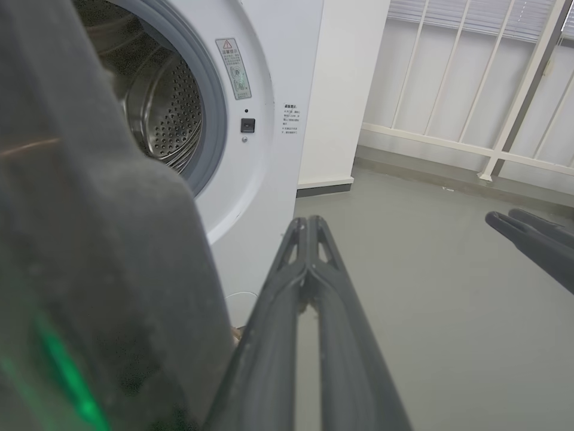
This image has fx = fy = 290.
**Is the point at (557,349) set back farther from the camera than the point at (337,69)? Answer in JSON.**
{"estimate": false}

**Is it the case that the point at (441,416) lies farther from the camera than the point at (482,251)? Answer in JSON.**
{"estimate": false}

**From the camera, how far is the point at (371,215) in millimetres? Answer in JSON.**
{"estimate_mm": 1235}

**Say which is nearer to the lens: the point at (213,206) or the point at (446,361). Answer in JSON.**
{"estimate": "point at (213,206)"}

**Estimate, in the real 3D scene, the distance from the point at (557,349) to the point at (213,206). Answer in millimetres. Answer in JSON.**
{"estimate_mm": 945}

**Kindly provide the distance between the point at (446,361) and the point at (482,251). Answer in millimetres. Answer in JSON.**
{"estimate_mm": 594}

